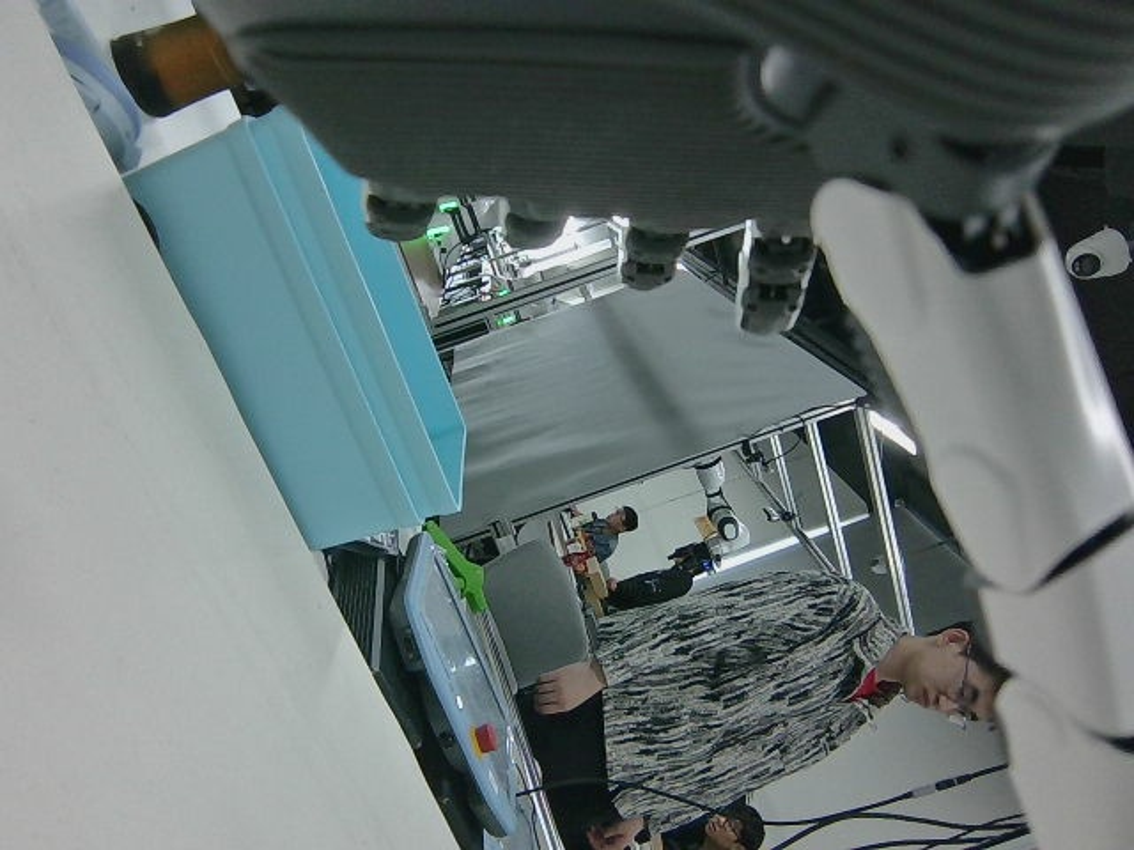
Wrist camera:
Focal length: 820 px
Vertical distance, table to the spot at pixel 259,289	5.3 cm.
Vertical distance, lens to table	22.2 cm.
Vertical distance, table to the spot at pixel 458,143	22.1 cm.
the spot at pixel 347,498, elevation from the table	4.7 cm.
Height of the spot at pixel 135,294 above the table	0.0 cm.
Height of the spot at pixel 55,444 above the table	0.0 cm.
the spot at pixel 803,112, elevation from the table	25.2 cm.
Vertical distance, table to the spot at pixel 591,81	23.4 cm.
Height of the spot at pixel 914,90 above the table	25.5 cm.
